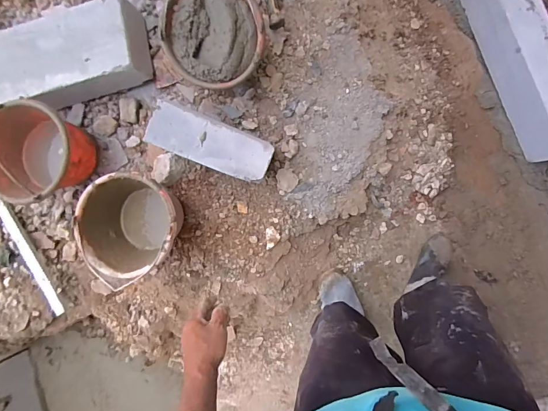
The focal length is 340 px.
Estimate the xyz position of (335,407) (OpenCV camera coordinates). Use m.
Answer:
(0.085, 0.269, 0.479)

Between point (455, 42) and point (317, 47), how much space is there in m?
0.483

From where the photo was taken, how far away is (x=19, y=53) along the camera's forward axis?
0.866 meters

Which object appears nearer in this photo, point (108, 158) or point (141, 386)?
point (108, 158)

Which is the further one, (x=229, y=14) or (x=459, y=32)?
(x=459, y=32)

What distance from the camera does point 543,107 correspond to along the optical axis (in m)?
0.798

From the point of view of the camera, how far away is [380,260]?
44.20 inches

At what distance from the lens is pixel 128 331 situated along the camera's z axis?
3.687 feet

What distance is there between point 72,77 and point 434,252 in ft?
3.586

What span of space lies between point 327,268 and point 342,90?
55.7 cm

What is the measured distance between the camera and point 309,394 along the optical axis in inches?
21.62

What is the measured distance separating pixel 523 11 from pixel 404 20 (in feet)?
1.080

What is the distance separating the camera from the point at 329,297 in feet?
3.658

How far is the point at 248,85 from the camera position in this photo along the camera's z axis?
2.984 feet

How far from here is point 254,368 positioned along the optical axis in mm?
1228

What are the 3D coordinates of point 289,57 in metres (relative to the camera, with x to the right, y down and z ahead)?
(0.045, -0.401, 0.897)

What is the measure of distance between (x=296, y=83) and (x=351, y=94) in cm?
15.6

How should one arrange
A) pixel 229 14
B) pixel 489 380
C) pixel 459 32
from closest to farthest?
pixel 489 380, pixel 229 14, pixel 459 32

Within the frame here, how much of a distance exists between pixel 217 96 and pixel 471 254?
90.7 centimetres

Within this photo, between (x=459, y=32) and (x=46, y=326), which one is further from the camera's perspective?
(x=46, y=326)

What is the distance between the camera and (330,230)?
3.560 ft

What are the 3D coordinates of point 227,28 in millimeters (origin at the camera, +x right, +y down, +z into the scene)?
(-99, -388, 733)

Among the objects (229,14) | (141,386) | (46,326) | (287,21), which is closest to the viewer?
(229,14)
